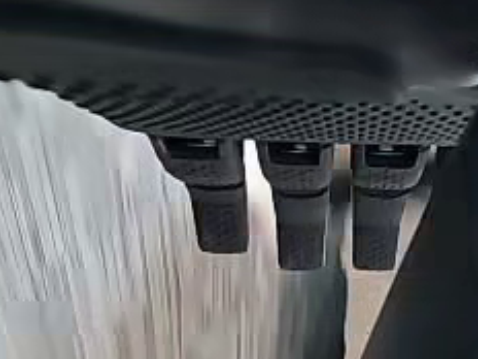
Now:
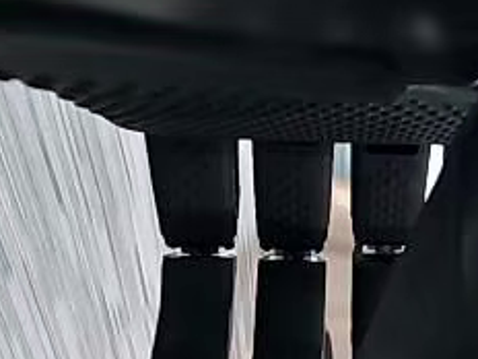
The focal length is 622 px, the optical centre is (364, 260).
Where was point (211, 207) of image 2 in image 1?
moved
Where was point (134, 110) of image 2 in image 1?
on the gripper
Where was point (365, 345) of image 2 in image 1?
on the gripper
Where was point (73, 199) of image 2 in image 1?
hidden
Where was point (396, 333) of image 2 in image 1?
on the gripper
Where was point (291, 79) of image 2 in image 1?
on the gripper
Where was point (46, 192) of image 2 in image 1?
hidden
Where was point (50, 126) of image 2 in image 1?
out of view
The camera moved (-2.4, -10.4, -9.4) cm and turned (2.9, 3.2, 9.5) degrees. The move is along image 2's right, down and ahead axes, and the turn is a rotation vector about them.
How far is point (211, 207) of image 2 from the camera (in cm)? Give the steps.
Match in image 1: it moved, so can't triangulate
Estimated depth ≈ 14.4 cm
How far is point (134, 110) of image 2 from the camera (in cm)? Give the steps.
Match in image 1: it moves with the camera, so can't triangulate
Estimated depth ≈ 9.4 cm
